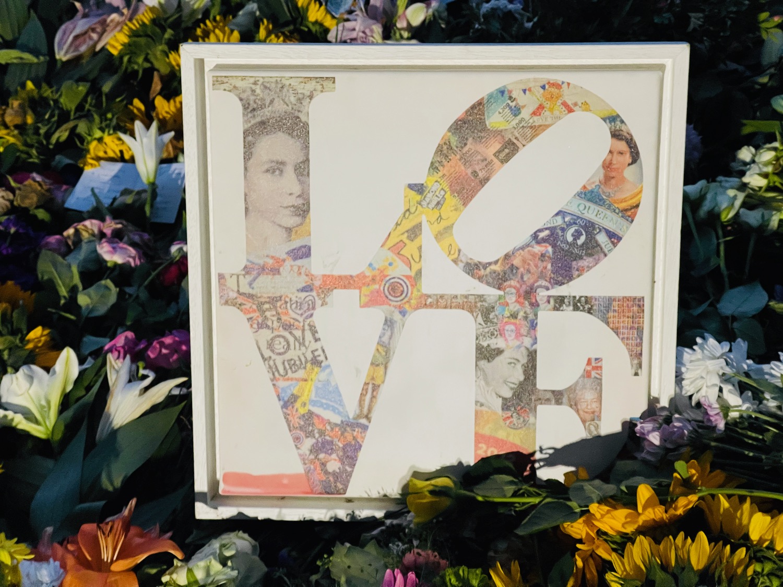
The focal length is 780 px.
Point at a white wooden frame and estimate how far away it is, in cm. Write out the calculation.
Location: (408, 59)
Endpoints: (192, 333), (686, 62)
Apparent span = sqrt((686 - 192)^2 + (333 - 62)^2) = 563 px
True span: about 54.6 cm
Distance = focal length * true span / apparent span = 780 * 54.6 / 563 = 75.6 cm
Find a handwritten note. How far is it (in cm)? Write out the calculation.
Location: (131, 180)
Endpoints: (76, 186), (182, 188)
Apparent span = sqrt((182 - 76)^2 + (188 - 186)^2) = 106 px
True span: about 11.5 cm
Distance = focal length * true span / apparent span = 780 * 11.5 / 106 = 84.6 cm
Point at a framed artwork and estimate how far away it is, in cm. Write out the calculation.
Location: (420, 258)
Endpoints: (193, 383), (683, 121)
Apparent span = sqrt((683 - 193)^2 + (383 - 121)^2) = 556 px
True span: about 55.0 cm
Distance = focal length * true span / apparent span = 780 * 55.0 / 556 = 77.2 cm
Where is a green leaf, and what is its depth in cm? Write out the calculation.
Location: (59, 487)
Endpoints: (37, 535), (86, 424)
Apparent span = sqrt((86 - 37)^2 + (535 - 424)^2) = 121 px
True span: about 11.7 cm
Distance = focal length * true span / apparent span = 780 * 11.7 / 121 = 75.4 cm
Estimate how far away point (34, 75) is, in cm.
84.9
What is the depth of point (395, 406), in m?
0.783
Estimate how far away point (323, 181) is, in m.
0.768
